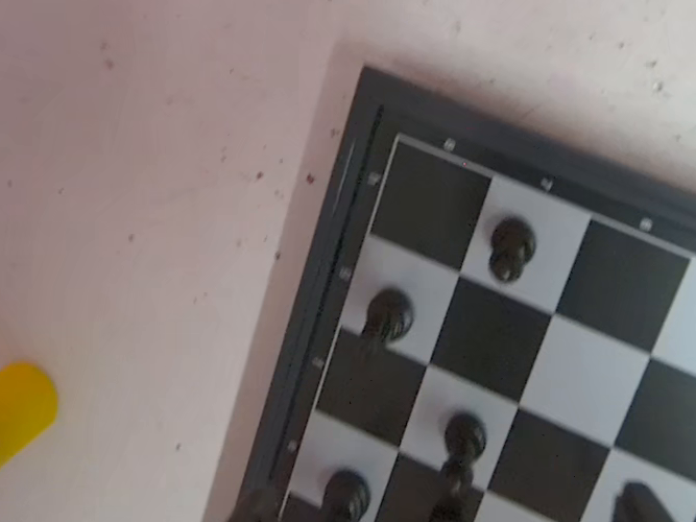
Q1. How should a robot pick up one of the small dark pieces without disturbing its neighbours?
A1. Grip it gently from above with narrowly opened fingers and lift it straight up.

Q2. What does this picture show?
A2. A corner of a chessboard with several dark pieces on it sits on a pale, speckled surface, with part of a yellow object at the left edge.

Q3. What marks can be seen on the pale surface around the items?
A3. It is dotted with small dark and reddish specks.

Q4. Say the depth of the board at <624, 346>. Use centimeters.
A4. ~18.5 cm

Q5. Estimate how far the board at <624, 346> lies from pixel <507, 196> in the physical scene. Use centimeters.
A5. ~4.9 cm

